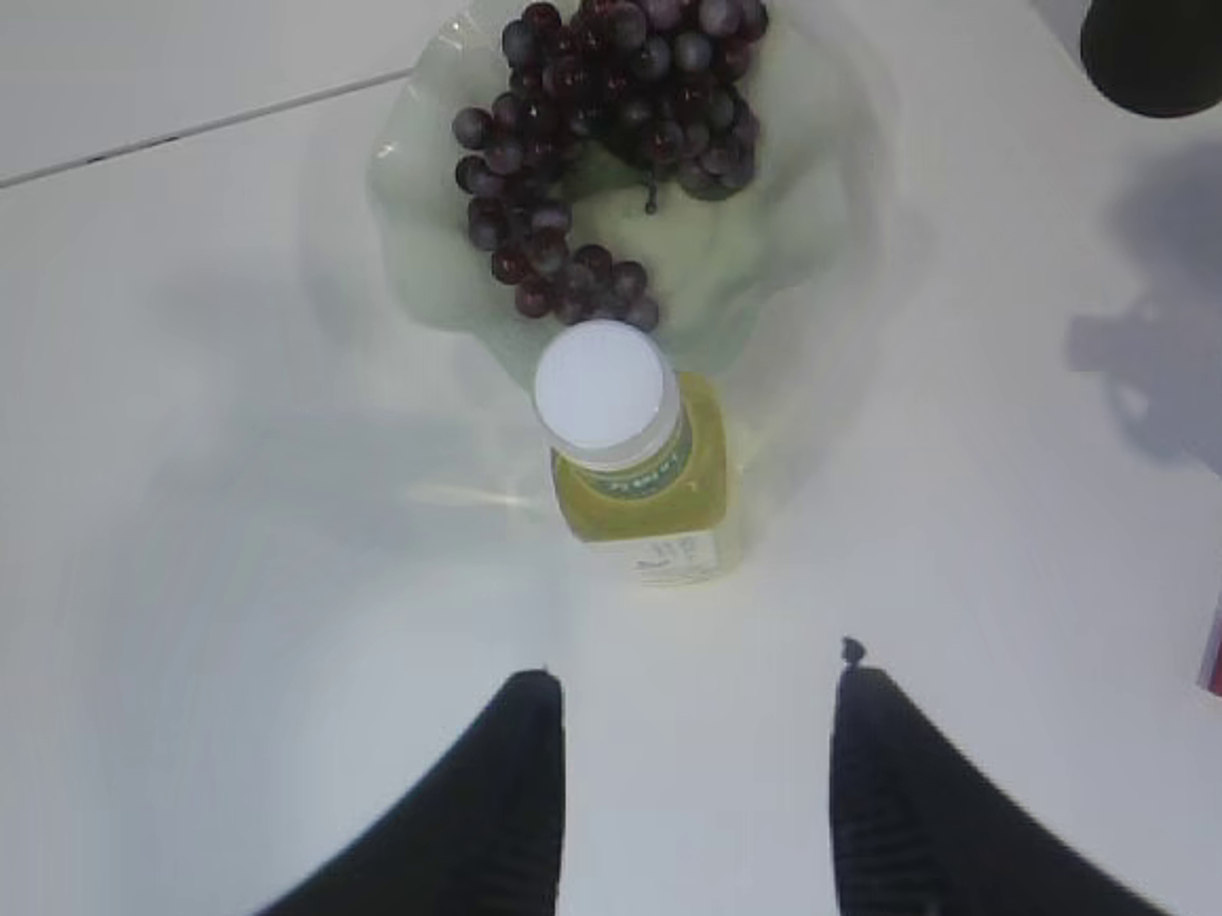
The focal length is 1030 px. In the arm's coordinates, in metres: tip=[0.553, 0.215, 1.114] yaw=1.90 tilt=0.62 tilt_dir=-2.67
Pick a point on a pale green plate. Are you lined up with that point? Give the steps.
Pale green plate: at (803, 188)
Going straight down, the gripper lands at: (764, 738)
Error right in the picture ≈ 0.021 m
Error up in the picture ≈ 0.244 m
Picture right, in the arm's axes = (cos(yaw), sin(yaw)) = (cos(1.90), sin(1.90)) = (-0.323, 0.946)
Picture up, in the arm's axes = (-sin(yaw), cos(yaw)) = (-0.946, -0.323)
Move = error right · picture right + error up · picture up = 0.021 · (-0.323, 0.946) + 0.244 · (-0.946, -0.323) = (-0.238, -0.059) m
New position = tip + move = (0.553, 0.215) + (-0.238, -0.059) = (0.315, 0.156) m
Length of the move = √((-0.238)² + (-0.059)²) = 0.245 m
Lined up (within 0.02 m)? 0.245 ≥ 0.02, so no
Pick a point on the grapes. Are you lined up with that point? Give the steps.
Grapes: at (602, 127)
Going straight down, the gripper lands at: (764, 738)
Error right in the picture ≈ -0.069 m
Error up in the picture ≈ 0.268 m
Picture right, in the arm's axes = (cos(yaw), sin(yaw)) = (cos(1.90), sin(1.90)) = (-0.323, 0.946)
Picture up, in the arm's axes = (-sin(yaw), cos(yaw)) = (-0.946, -0.323)
Move = error right · picture right + error up · picture up = -0.069 · (-0.323, 0.946) + 0.268 · (-0.946, -0.323) = (-0.231, -0.152) m
New position = tip + move = (0.553, 0.215) + (-0.231, -0.152) = (0.322, 0.063) m
Length of the move = √((-0.231)² + (-0.152)²) = 0.277 m
Lined up (within 0.02 m)? 0.277 ≥ 0.02, so no
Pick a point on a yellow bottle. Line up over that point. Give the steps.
Yellow bottle: at (627, 454)
Going straight down, the gripper lands at: (764, 738)
Error right in the picture ≈ -0.033 m
Error up in the picture ≈ 0.077 m
Picture right, in the arm's axes = (cos(yaw), sin(yaw)) = (cos(1.90), sin(1.90)) = (-0.323, 0.946)
Picture up, in the arm's axes = (-sin(yaw), cos(yaw)) = (-0.946, -0.323)
Move = error right · picture right + error up · picture up = -0.033 · (-0.323, 0.946) + 0.077 · (-0.946, -0.323) = (-0.062, -0.056) m
New position = tip + move = (0.553, 0.215) + (-0.062, -0.056) = (0.491, 0.159) m
Length of the move = √((-0.062)² + (-0.056)²) = 0.084 m
Lined up already (within 0.02 m)? 0.084 ≥ 0.02, so no
